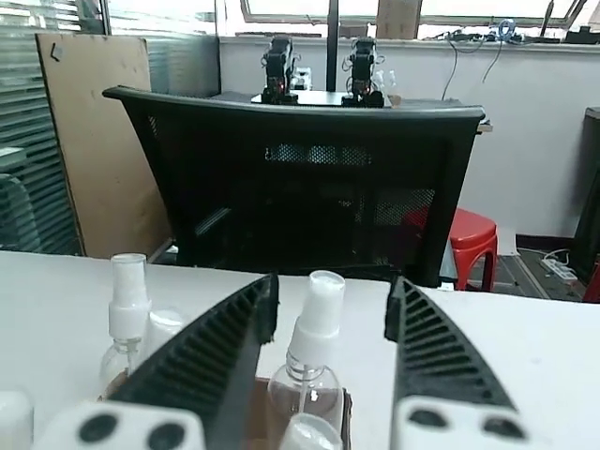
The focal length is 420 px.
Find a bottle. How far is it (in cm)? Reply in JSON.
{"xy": [129, 305], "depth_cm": 22.9}
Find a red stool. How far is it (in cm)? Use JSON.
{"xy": [473, 238], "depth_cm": 149.9}
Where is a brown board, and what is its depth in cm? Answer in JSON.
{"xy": [117, 202], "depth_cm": 145.5}
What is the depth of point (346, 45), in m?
1.96
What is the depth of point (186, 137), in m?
0.62
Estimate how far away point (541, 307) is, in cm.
47.0
